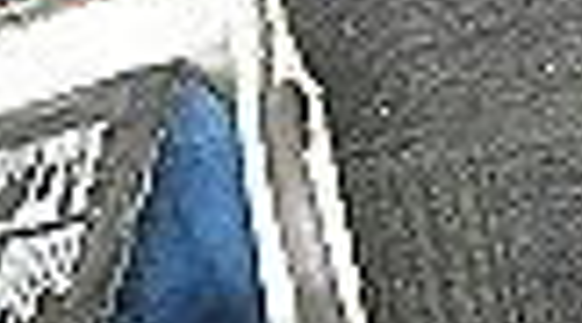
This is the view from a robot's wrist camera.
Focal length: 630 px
- Is the point at column 341, row 118 more distant from the camera than 20 cm? Reply YES or NO.
- YES
- how far away is the point at column 10, row 75 from the basket @ column 10, row 53
Use cm.
- Approx. 1.7 cm
- which one closer to camera, the point at column 104, row 161 or the point at column 10, row 75?
- The point at column 104, row 161
